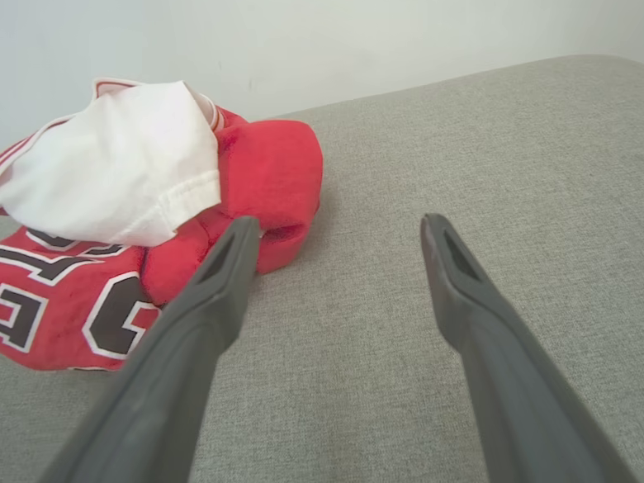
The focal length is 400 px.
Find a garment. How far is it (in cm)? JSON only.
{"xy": [139, 219], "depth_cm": 20.3}
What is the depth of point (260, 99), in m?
0.638
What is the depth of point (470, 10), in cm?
57.9
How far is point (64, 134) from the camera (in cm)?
22.2
